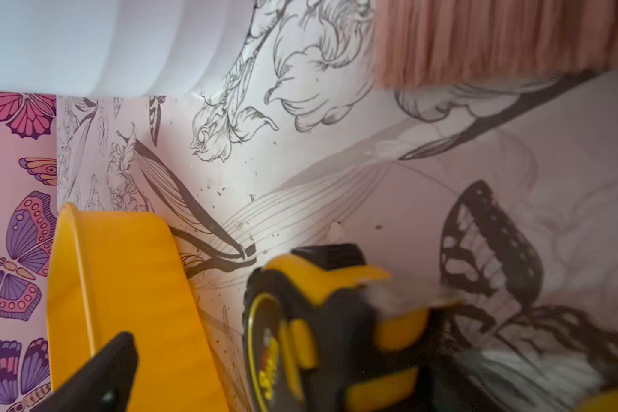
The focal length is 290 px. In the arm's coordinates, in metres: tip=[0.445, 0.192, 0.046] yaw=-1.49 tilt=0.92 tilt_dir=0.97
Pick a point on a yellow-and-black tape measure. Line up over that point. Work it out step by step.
Yellow-and-black tape measure: at (306, 333)
Going straight down, the gripper lands at: (268, 349)
Gap right in the picture: about 0.024 m
Gap up in the picture: about 0.014 m
Picture right, in the arm's axes = (cos(yaw), sin(yaw)) = (cos(-1.49), sin(-1.49)) = (0.081, -0.997)
Picture up, in the arm's axes = (-sin(yaw), cos(yaw)) = (0.997, 0.081)
Move = gap right * picture right + gap up * picture up = 0.024 * (0.081, -0.997) + 0.014 * (0.997, 0.081) = (0.016, -0.023) m
Goal = tip + move = (0.445, 0.192) + (0.016, -0.023) = (0.461, 0.169) m
Length of the move = sqrt(0.016^2 + (-0.023)^2) = 0.028 m
Lined up before moving (within 0.02 m)? 0.028 >= 0.02, so no
